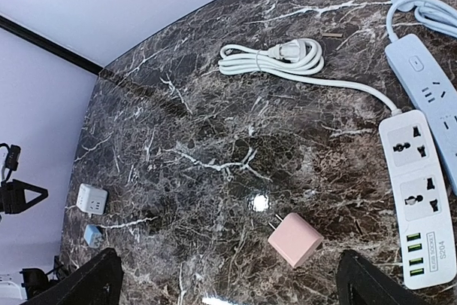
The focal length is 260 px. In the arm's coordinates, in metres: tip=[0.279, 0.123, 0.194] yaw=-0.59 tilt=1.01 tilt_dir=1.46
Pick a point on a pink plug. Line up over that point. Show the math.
Pink plug: at (295, 239)
Spot straight below the gripper: (340, 245)
Offset right in the picture ≈ -0.040 m
Offset up in the picture ≈ 0.011 m
Picture right, in the arm's axes = (cos(yaw), sin(yaw)) = (cos(-0.59), sin(-0.59)) = (0.831, -0.556)
Picture up, in the arm's axes = (-sin(yaw), cos(yaw)) = (0.556, 0.831)
Move = offset right × picture right + offset up × picture up = -0.040 × (0.831, -0.556) + 0.011 × (0.556, 0.831) = (-0.027, 0.031) m
Goal = tip + move = (0.279, 0.123) + (-0.027, 0.031) = (0.252, 0.154) m
Length of the move = √((-0.027)² + 0.031²) = 0.041 m
Lined up to begin with (within 0.02 m)? 0.041 ≥ 0.02, so no
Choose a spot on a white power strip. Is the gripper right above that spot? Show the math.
White power strip: at (416, 206)
Spot straight below the gripper: (340, 245)
Offset right in the picture ≈ 0.081 m
Offset up in the picture ≈ 0.024 m
Picture right, in the arm's axes = (cos(yaw), sin(yaw)) = (cos(-0.59), sin(-0.59)) = (0.831, -0.556)
Picture up, in the arm's axes = (-sin(yaw), cos(yaw)) = (0.556, 0.831)
Move = offset right × picture right + offset up × picture up = 0.081 × (0.831, -0.556) + 0.024 × (0.556, 0.831) = (0.081, -0.025) m
Goal = tip + move = (0.279, 0.123) + (0.081, -0.025) = (0.360, 0.098) m
Length of the move = √(0.081² + (-0.025)²) = 0.085 m
Lined up (within 0.02 m)? 0.085 ≥ 0.02, so no
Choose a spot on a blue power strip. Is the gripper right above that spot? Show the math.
Blue power strip: at (446, 123)
Spot straight below the gripper: (340, 245)
Offset right in the picture ≈ 0.127 m
Offset up in the picture ≈ 0.090 m
Picture right, in the arm's axes = (cos(yaw), sin(yaw)) = (cos(-0.59), sin(-0.59)) = (0.831, -0.556)
Picture up, in the arm's axes = (-sin(yaw), cos(yaw)) = (0.556, 0.831)
Move = offset right × picture right + offset up × picture up = 0.127 × (0.831, -0.556) + 0.090 × (0.556, 0.831) = (0.156, 0.004) m
Goal = tip + move = (0.279, 0.123) + (0.156, 0.004) = (0.435, 0.127) m
Length of the move = √(0.156² + 0.004²) = 0.156 m
Lined up (within 0.02 m)? 0.156 ≥ 0.02, so no
